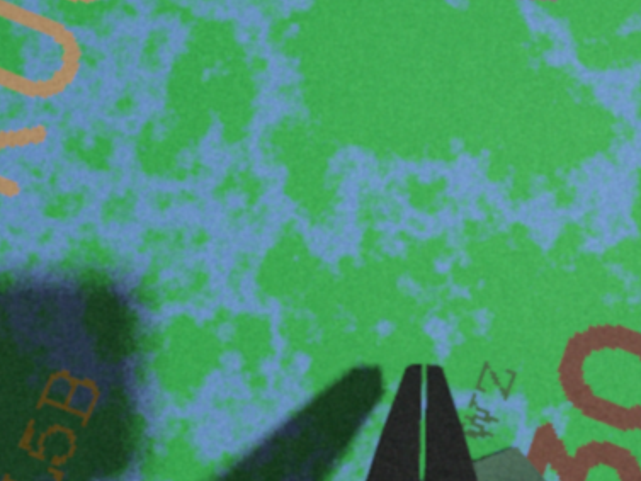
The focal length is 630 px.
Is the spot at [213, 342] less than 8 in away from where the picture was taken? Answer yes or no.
Yes
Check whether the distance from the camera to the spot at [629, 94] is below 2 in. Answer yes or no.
No
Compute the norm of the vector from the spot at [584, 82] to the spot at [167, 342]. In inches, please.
3.9
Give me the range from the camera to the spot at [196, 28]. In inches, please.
5.1
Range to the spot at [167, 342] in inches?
5.0
